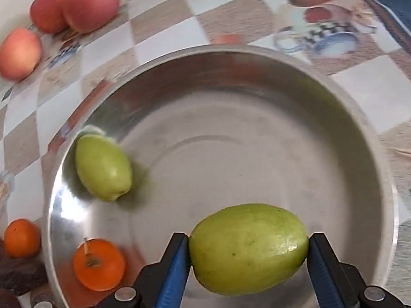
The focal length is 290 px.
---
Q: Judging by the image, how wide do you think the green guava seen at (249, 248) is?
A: 4.8 cm.
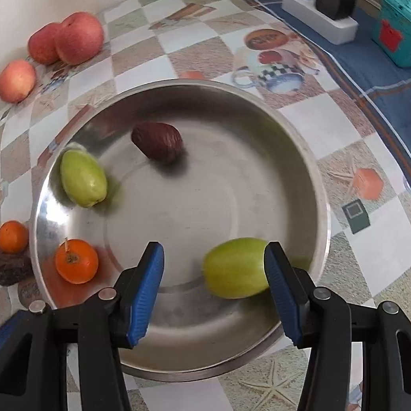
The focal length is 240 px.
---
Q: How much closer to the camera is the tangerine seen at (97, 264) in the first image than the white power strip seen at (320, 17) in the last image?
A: 7.9 cm.
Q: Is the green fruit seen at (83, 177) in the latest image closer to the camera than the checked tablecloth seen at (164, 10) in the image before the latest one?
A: Yes.
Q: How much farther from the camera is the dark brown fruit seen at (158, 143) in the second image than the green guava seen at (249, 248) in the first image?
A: 8.6 cm.
